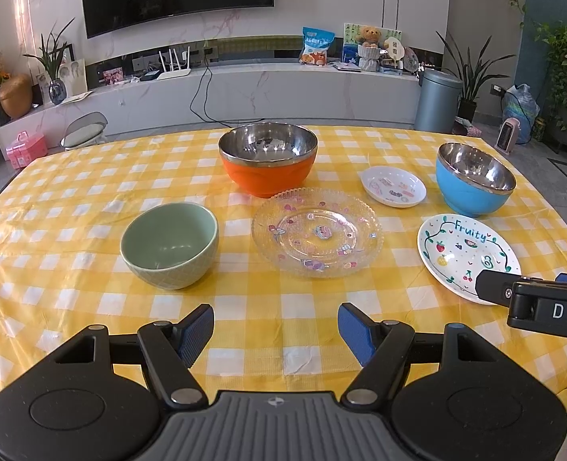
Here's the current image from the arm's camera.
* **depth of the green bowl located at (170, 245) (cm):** 30
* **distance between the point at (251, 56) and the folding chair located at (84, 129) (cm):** 109
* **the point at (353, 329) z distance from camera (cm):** 12
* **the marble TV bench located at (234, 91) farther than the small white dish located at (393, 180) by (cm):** 114
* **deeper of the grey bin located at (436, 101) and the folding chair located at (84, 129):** grey bin
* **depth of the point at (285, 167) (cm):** 34
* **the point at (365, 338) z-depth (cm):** 10
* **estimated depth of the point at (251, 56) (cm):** 165
